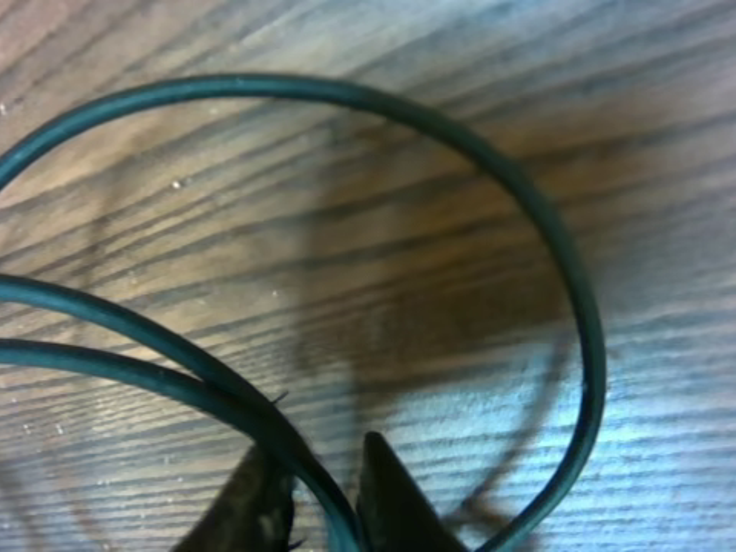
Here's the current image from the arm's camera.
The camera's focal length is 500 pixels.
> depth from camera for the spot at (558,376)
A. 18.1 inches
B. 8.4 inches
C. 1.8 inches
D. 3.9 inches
D. 3.9 inches
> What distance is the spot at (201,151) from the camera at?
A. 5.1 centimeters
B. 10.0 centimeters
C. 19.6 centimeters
B. 10.0 centimeters
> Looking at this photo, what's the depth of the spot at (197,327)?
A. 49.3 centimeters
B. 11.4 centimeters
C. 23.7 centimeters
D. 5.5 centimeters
B. 11.4 centimeters
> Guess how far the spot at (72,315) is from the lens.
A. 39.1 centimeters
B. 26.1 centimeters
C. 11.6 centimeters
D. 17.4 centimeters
C. 11.6 centimeters
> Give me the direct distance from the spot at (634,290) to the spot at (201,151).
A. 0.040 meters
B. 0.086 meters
B. 0.086 meters
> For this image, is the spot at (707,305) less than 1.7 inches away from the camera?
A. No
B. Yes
A. No
